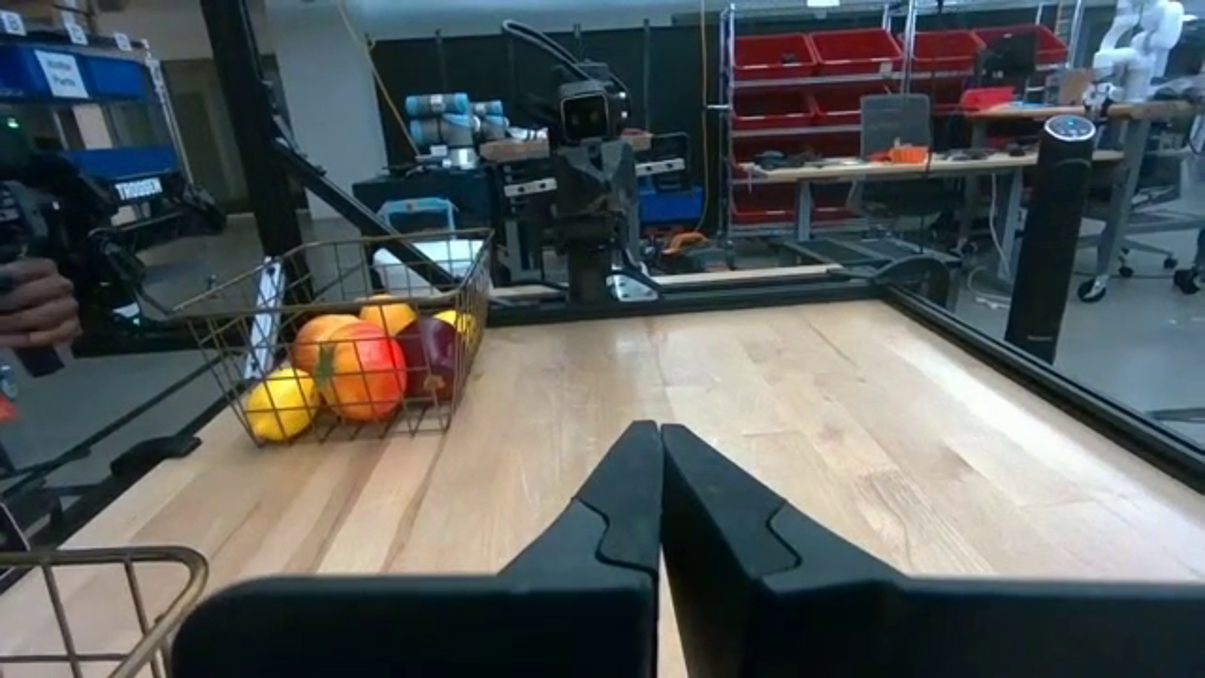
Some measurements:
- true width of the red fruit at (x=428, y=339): 0.043 m.
